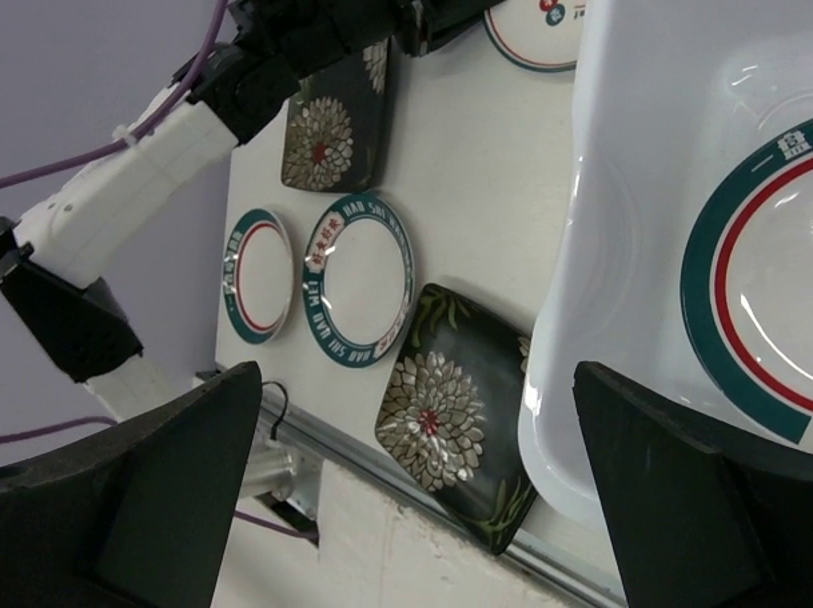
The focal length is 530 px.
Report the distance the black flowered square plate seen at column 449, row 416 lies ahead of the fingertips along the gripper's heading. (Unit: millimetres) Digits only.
171
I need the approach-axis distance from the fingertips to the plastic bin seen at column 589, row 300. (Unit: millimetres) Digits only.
117
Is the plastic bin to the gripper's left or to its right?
right
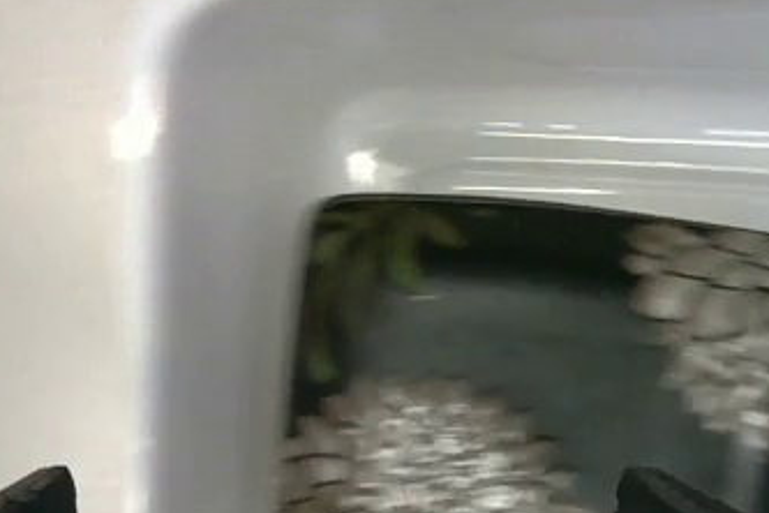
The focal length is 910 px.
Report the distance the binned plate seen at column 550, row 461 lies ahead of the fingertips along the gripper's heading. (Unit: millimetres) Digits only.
111
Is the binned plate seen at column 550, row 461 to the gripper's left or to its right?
right
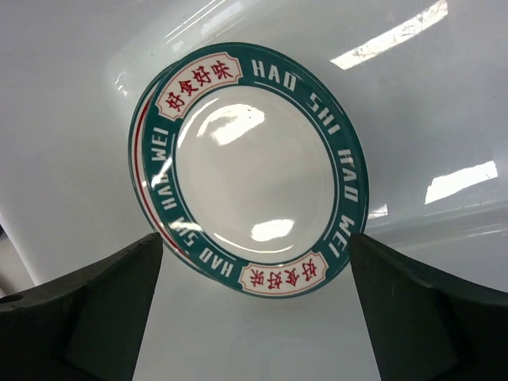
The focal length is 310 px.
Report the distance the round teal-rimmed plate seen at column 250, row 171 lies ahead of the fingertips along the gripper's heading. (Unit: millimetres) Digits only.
101
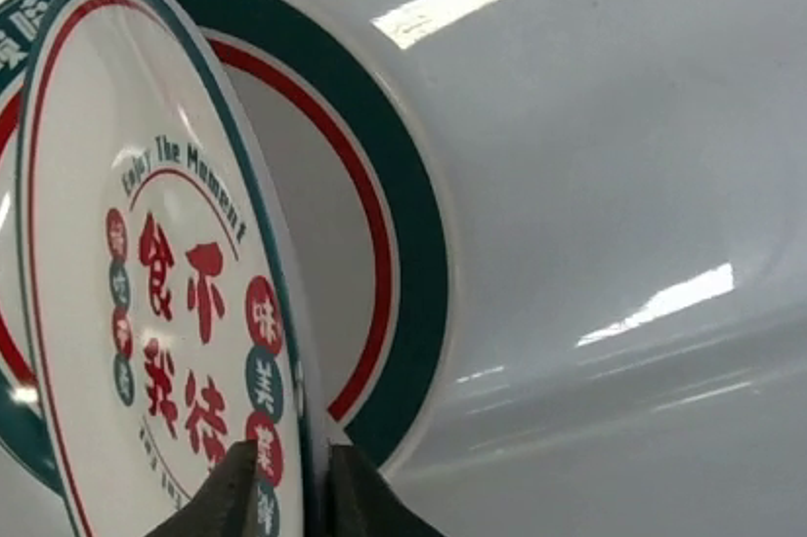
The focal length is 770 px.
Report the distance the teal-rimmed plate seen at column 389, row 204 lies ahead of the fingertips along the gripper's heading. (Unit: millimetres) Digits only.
116
